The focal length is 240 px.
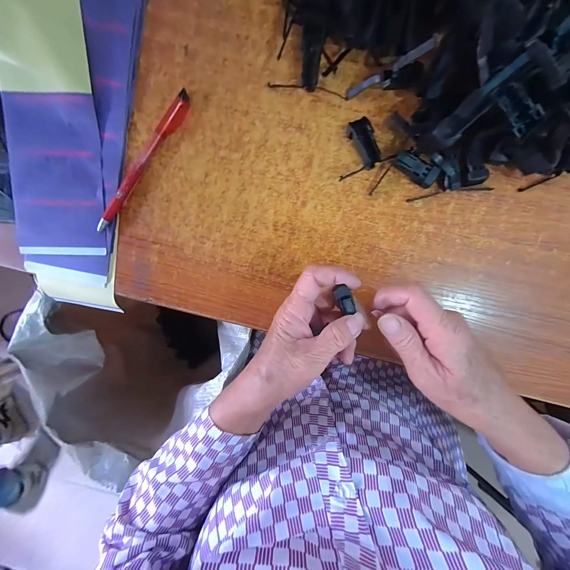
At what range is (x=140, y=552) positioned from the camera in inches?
8.31

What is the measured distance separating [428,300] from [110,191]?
0.340 meters

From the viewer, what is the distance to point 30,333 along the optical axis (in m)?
0.366

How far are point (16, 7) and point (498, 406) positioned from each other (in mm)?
536

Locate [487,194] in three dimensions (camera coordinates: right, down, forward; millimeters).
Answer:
(214, -96, 259)

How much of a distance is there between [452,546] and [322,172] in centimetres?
31.9

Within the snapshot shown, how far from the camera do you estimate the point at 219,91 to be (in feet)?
0.856

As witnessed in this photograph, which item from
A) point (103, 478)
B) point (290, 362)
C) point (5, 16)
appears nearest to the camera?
point (290, 362)

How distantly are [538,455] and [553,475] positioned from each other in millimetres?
20

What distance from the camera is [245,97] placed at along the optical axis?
0.858 feet

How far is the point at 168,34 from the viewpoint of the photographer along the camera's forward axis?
258 millimetres

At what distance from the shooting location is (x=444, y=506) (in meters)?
0.191

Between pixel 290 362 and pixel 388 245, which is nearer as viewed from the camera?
pixel 290 362

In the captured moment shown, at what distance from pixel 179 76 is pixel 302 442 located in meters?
0.412

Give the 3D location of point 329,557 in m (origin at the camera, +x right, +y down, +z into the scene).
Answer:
(0.029, 0.178, 0.160)

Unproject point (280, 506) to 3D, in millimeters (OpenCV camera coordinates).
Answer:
(-3, 176, 194)

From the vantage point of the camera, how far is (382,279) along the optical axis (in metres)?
0.274

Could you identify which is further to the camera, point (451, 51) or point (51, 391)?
point (51, 391)

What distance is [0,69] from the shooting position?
0.246 m

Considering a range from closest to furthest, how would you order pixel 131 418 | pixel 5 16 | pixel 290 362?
pixel 290 362
pixel 5 16
pixel 131 418

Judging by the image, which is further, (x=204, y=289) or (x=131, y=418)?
(x=131, y=418)

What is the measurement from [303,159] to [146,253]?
0.207m

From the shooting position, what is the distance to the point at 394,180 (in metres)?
0.264
